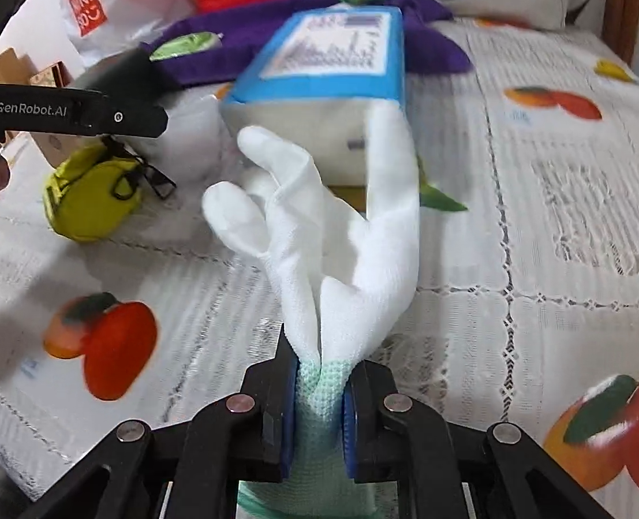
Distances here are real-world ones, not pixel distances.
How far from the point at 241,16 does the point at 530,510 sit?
0.553 metres

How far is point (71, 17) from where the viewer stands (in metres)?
0.401

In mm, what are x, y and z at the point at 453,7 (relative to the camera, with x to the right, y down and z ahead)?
(177, -325, 354)

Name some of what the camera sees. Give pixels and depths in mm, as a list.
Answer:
- fruit-print tablecloth [571,227]: 145 mm
- glove [340,256]: 117 mm
- tissue pack [328,82]: 151 mm

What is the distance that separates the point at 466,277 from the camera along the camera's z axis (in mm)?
140

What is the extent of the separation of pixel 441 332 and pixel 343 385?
0.052 metres

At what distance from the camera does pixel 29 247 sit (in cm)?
20.6

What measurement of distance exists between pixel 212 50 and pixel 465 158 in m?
0.246

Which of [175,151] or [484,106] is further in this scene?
[175,151]

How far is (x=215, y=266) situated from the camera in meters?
0.166

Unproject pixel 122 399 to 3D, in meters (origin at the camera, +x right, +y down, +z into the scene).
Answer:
(-0.084, 0.061, 0.127)

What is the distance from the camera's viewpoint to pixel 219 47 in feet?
0.906

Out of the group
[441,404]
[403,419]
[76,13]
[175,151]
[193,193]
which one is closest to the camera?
[403,419]

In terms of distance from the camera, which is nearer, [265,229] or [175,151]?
[265,229]

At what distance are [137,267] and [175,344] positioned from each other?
0.192ft

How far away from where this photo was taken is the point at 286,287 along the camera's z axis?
0.349 feet

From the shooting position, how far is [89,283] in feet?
0.570

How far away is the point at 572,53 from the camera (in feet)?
0.928
